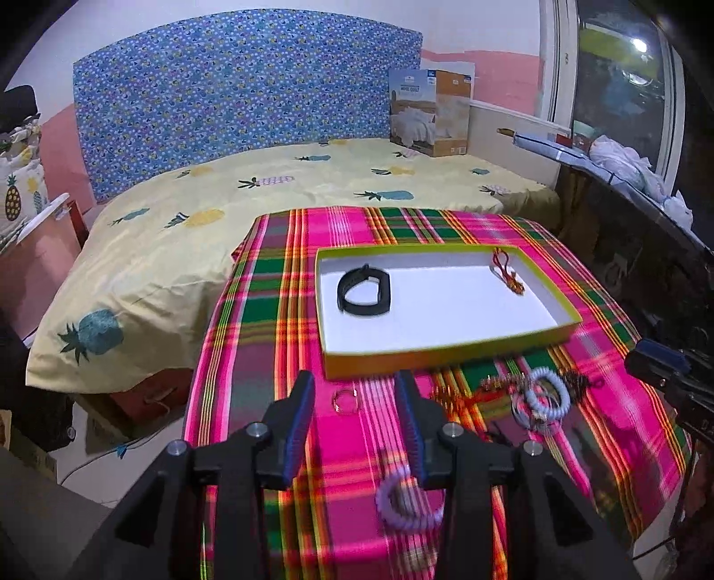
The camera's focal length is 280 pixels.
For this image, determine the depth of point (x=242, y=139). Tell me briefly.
About 1095 millimeters from the camera.
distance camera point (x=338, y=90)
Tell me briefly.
The camera is 1150 millimeters from point (x=338, y=90).
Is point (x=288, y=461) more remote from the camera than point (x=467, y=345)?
no
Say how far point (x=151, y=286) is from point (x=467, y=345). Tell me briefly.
Estimated: 509 millimeters.
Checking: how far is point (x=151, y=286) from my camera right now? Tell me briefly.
About 406 millimeters.
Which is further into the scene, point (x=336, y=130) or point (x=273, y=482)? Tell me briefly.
That would be point (x=336, y=130).
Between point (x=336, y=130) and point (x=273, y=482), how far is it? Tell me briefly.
That's roughly 1630 millimeters.
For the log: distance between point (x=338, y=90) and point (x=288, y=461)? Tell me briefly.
The distance is about 1633 millimeters.
